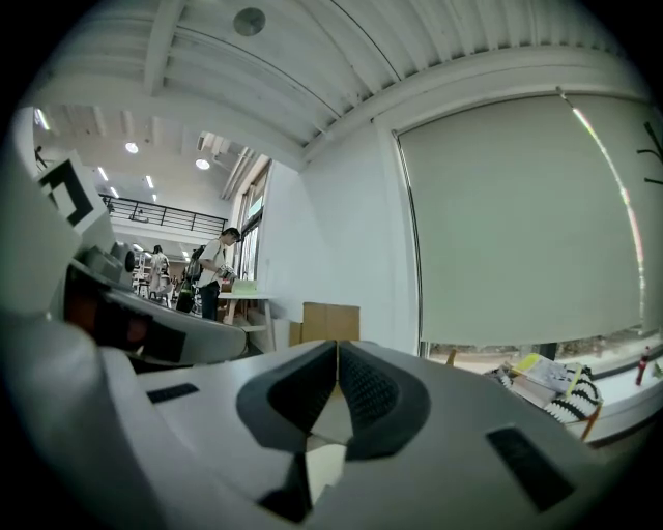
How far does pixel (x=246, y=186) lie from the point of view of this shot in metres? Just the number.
5.07
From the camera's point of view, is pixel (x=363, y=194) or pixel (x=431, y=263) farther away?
pixel (x=363, y=194)
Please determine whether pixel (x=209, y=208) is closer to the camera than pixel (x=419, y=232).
no
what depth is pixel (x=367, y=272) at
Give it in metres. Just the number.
1.11
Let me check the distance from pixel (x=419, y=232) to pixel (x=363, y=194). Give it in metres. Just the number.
0.54
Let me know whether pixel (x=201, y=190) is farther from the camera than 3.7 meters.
yes
